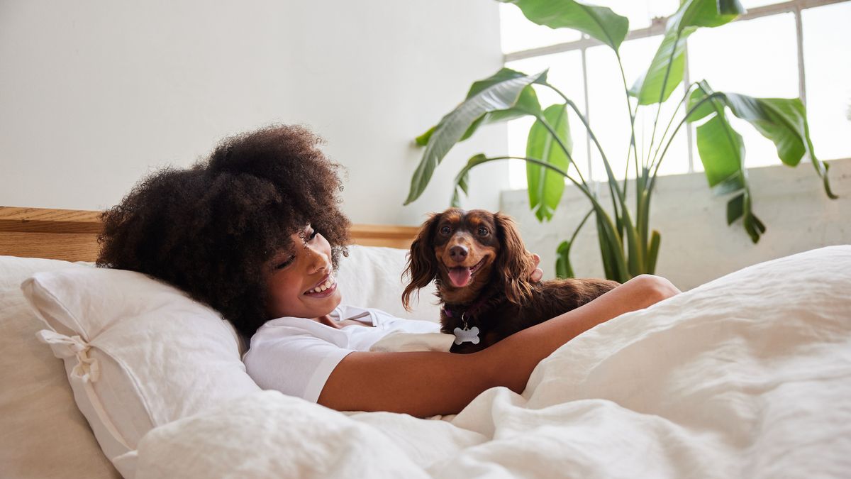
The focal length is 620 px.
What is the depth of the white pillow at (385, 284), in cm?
206.4
